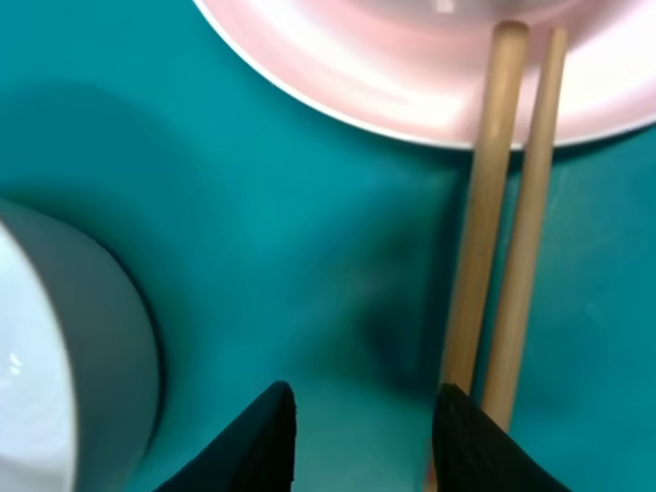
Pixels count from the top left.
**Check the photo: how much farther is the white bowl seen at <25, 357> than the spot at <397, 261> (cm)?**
2.3

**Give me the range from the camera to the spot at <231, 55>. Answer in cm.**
14.0

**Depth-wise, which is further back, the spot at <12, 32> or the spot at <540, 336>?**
spot at <12, 32>

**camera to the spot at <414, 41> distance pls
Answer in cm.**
12.3

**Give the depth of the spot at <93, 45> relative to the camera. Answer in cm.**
15.1

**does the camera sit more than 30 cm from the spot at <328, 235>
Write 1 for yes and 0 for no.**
0

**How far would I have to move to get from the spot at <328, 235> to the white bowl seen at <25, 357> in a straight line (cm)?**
10.6

